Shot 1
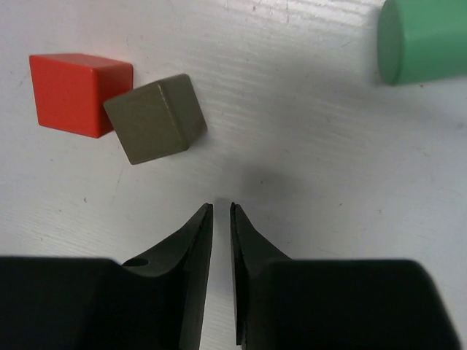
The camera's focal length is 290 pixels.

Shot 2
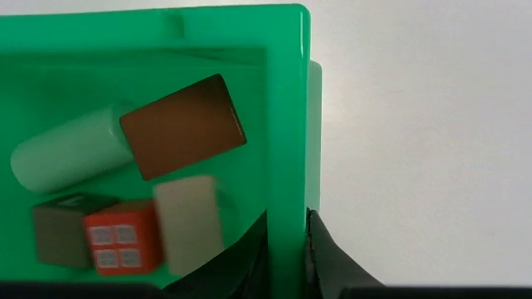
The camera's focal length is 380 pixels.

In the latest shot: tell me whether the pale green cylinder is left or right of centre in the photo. Left.
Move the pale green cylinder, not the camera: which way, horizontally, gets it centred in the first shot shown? Left.
